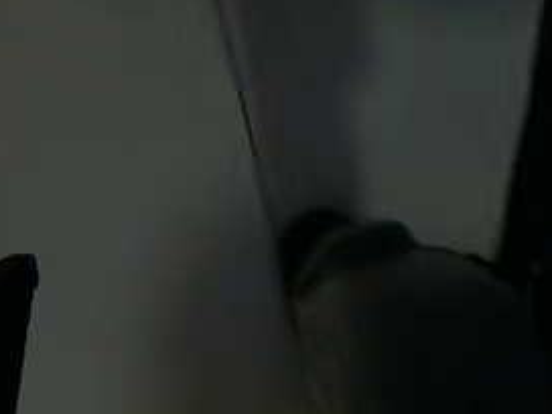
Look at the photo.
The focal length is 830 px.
point 479,214 depth estimate: 0.651 m.
Euclidean distance point 479,214 to point 372,120: 0.112 m.
point 372,120 z-depth: 0.633 m.
point 356,153 observed depth: 0.636 m.
depth reading for point 246,279: 0.647 m.
